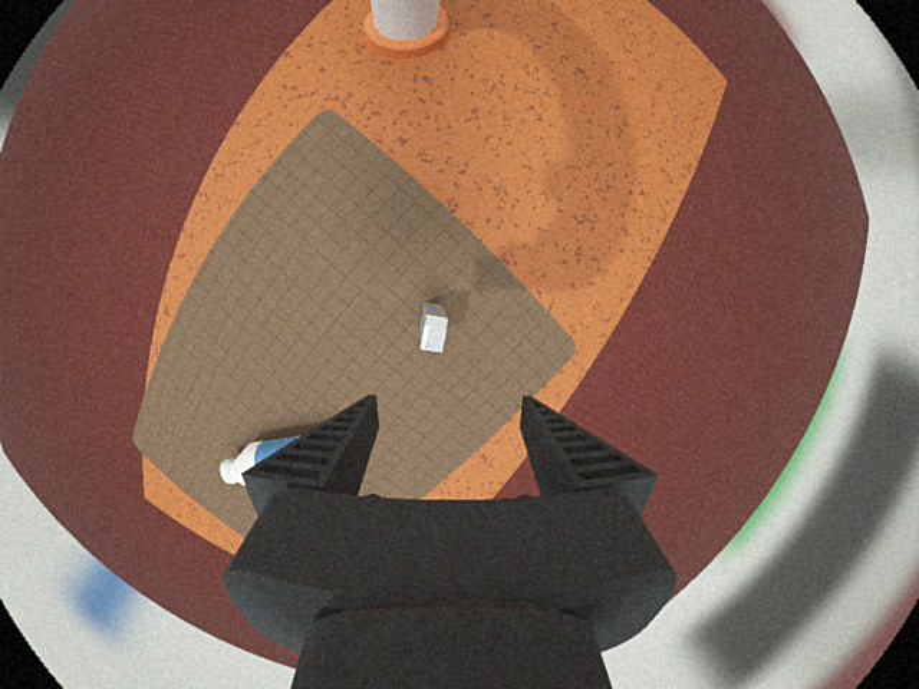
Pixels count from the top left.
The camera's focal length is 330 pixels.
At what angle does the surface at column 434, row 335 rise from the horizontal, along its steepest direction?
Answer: 0°
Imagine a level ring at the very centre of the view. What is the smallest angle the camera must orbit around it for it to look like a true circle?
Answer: 17°
